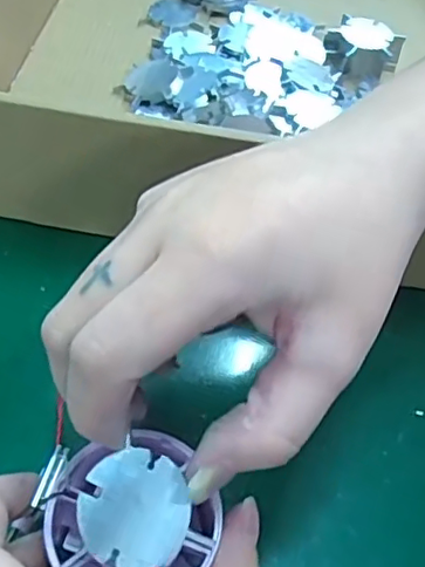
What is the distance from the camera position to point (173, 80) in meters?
0.387

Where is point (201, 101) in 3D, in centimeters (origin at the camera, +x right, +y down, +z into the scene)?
(-0.6, -10.4, 37.2)

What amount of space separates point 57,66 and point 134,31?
0.060 meters

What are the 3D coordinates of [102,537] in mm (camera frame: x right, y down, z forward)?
(-31, 71, 199)

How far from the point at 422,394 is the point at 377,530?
0.063 metres

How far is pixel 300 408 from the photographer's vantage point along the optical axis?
0.192 meters

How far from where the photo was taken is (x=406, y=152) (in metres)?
0.210

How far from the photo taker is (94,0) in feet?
1.475

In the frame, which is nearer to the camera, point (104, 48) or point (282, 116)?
point (282, 116)

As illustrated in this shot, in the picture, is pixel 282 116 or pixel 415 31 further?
pixel 415 31

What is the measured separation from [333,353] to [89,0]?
35.5cm

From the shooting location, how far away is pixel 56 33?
16.86 inches

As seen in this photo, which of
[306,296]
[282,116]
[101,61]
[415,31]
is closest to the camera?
[306,296]

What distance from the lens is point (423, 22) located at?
489mm

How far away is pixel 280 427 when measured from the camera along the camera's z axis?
7.54 inches

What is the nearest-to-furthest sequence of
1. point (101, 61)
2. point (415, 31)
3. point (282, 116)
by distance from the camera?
1. point (282, 116)
2. point (101, 61)
3. point (415, 31)

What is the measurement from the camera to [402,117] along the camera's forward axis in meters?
0.222

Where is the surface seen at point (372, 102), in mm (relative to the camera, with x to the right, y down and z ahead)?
(59, -67, 240)

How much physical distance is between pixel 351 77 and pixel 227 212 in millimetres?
274

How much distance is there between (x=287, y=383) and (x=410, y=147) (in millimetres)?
85

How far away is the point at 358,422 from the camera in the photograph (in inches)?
11.44

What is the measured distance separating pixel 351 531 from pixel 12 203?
0.212m
